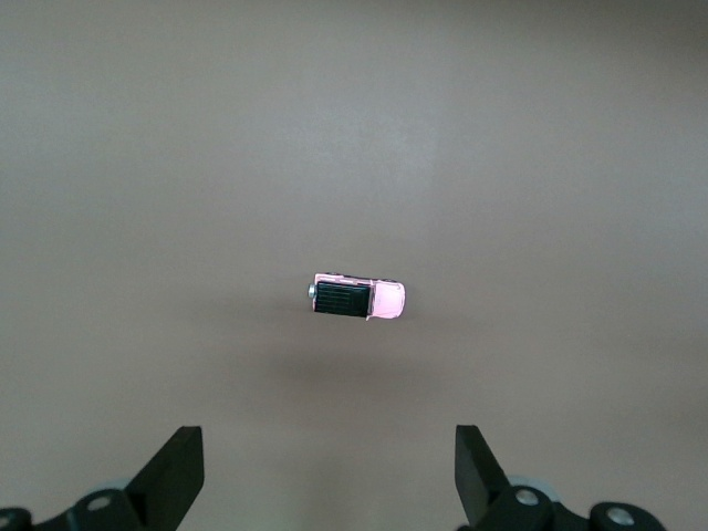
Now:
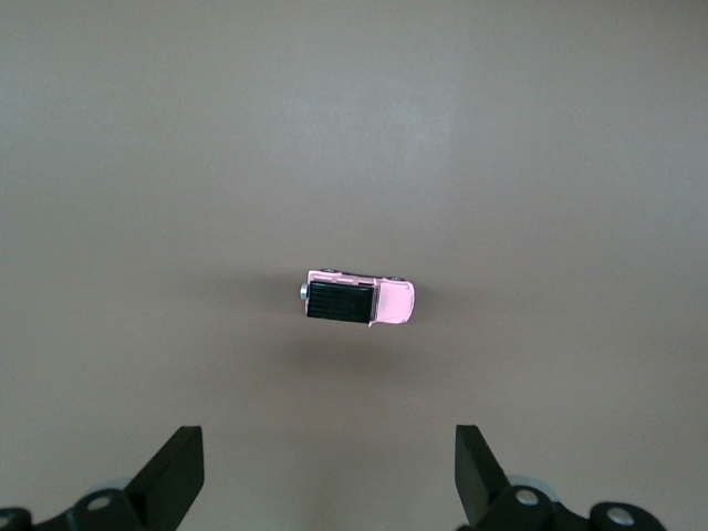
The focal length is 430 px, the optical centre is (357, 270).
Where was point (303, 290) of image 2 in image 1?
[311, 290]
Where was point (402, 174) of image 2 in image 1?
[394, 192]
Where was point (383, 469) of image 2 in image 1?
[379, 447]
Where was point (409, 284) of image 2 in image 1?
[400, 285]
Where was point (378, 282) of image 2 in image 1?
[374, 283]
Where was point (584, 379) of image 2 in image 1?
[552, 368]
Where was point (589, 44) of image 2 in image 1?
[546, 87]
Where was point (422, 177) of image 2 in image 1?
[410, 195]
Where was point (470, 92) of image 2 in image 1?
[450, 125]
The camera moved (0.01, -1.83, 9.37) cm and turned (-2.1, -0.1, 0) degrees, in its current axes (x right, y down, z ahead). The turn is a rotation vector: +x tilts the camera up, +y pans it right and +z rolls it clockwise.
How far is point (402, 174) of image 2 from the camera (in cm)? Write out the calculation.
Same point in image 1: (394, 192)
Lens distortion: small
Without the rotation = (394, 192) rotated by (2.1, 0.1, 0) degrees = (395, 176)
Shift in x = 395 - 402 = -7 px, too small to triangulate
Depth ≈ 49.4 cm
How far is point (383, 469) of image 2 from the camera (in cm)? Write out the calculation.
Same point in image 1: (379, 447)
Lens distortion: small
Without the rotation = (379, 447) rotated by (2.1, 0.1, 0) degrees = (379, 429)
Shift in y = 429 - 469 = -40 px
Pixels from centre = 429 - 270 = 159 px
Depth = (focal length * move down - pixels from centre * move ahead) / shift = (430 * (-1.83) - 159 * 9.37) / (-40) = (-786.9 - 1489.83) / (-40) = -2276.73 / (-40) = 56.9 cm
